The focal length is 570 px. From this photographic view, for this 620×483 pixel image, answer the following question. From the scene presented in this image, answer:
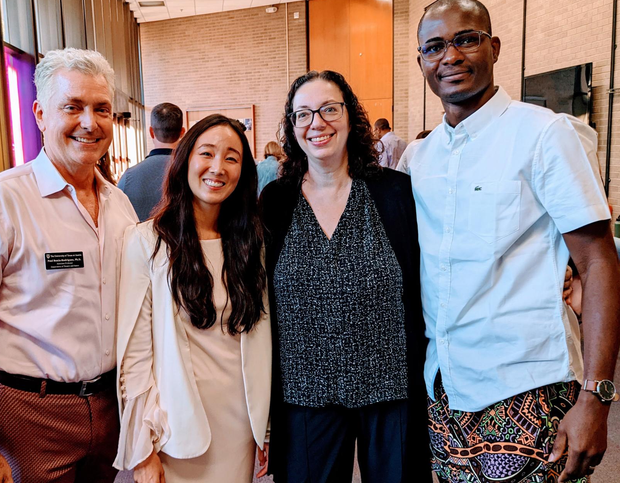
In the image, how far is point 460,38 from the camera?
5.06 ft

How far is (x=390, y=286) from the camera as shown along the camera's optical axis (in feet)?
5.43

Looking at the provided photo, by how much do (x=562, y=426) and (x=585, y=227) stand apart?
0.50m

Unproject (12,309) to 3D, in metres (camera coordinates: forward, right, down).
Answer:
(1.48, -0.79, 0.18)

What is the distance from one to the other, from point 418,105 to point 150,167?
9.95 m

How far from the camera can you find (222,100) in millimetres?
14469

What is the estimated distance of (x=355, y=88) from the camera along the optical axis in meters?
12.7

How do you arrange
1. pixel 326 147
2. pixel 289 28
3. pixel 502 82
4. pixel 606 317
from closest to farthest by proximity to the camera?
pixel 606 317
pixel 326 147
pixel 502 82
pixel 289 28

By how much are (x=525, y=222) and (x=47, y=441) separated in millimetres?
1391

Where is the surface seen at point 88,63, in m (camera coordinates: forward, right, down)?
(1.56, -0.61, -0.49)

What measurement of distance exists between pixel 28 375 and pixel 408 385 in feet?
3.51

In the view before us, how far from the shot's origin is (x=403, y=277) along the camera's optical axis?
5.48 ft

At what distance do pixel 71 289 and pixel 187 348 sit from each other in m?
0.35

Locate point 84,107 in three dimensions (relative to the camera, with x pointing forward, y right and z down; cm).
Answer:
(155, -62, -37)

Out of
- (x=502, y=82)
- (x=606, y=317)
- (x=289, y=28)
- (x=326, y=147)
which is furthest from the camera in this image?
(x=289, y=28)

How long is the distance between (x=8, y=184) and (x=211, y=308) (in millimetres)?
637

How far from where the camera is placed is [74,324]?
152 centimetres

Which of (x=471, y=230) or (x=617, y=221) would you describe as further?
(x=617, y=221)

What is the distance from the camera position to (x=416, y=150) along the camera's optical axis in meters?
1.84

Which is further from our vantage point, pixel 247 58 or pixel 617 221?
pixel 247 58

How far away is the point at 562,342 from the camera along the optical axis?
1451 millimetres

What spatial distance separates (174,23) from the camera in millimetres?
14736
